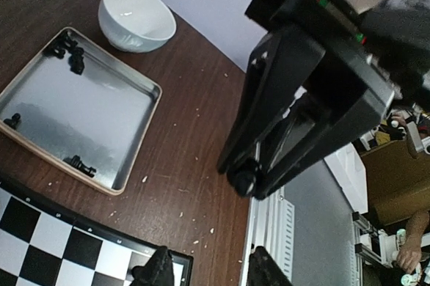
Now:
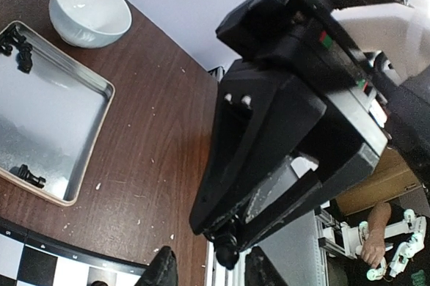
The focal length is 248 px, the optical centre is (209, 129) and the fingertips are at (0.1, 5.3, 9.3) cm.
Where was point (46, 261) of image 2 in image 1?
[91, 243]
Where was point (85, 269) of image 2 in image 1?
[128, 254]
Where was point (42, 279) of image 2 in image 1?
[86, 259]
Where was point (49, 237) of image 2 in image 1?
[96, 222]
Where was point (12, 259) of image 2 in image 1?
[60, 240]
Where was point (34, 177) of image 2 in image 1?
[85, 167]
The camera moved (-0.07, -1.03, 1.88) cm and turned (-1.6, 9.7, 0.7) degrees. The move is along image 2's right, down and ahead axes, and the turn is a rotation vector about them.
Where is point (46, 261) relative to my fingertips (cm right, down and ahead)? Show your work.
In image 1: (91, 243)
Lens distortion: too large to triangulate
Depth by eye ≈ 16.0 cm
Right of the camera ≈ -13.9 cm
Down from the camera ≈ 11.3 cm
Offset = (right, down, depth) - fingertips = (-13.9, 11.3, 16.0) - (0.1, 5.3, 9.3) = (-14.0, 6.0, 6.7) cm
If I closed now, would that point be between the fingertips? no
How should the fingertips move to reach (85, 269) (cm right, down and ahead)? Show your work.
In image 1: (128, 254)
Lens distortion: too large to triangulate
Depth by eye ≈ 18.4 cm
Right of the camera ≈ -11.4 cm
Down from the camera ≈ 12.9 cm
Offset = (right, down, depth) - fingertips = (-11.4, 12.9, 18.4) - (0.1, 5.3, 9.3) = (-11.5, 7.6, 9.1) cm
If I closed now, would that point be between the fingertips? no
